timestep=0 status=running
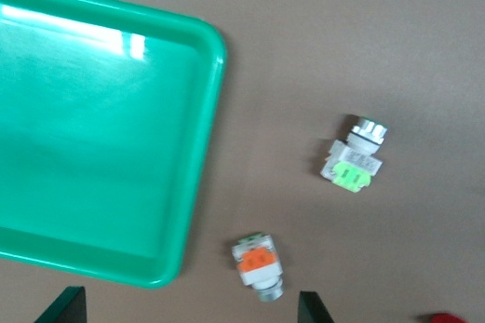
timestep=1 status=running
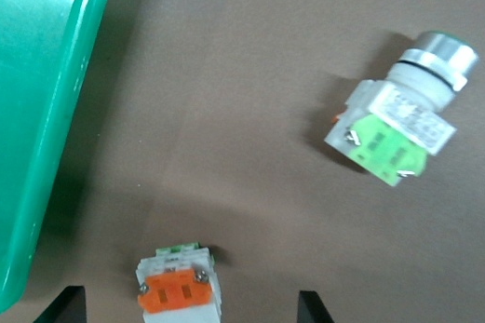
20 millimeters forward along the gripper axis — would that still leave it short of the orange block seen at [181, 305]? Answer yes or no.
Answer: no
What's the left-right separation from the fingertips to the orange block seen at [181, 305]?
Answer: 6 millimeters to the left
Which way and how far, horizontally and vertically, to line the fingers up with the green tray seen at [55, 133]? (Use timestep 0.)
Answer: 139 millimeters to the left; 86 millimeters up
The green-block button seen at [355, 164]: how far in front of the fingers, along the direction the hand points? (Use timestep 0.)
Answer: 153 millimeters
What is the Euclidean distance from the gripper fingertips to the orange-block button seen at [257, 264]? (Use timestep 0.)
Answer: 187 millimeters
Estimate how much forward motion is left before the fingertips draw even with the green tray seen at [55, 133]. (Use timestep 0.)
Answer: 178 millimeters
